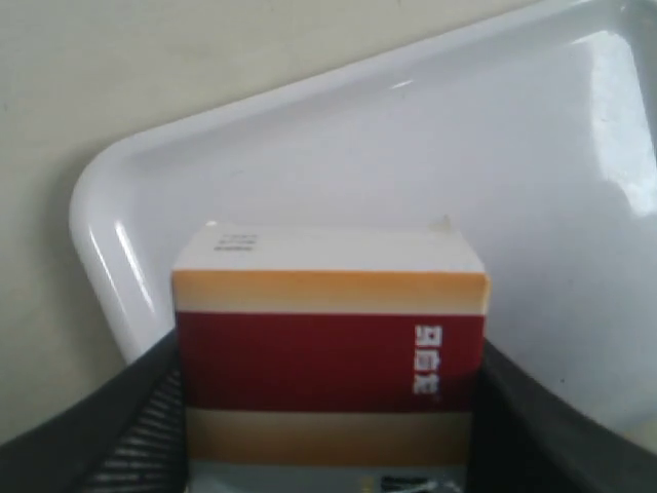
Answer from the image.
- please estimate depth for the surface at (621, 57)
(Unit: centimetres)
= 22.2
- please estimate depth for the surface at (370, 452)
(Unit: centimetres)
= 9.7
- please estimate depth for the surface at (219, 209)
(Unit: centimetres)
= 19.7
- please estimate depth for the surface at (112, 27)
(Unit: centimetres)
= 18.5
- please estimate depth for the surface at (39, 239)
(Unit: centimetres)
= 18.7
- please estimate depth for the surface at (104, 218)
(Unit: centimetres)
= 18.5
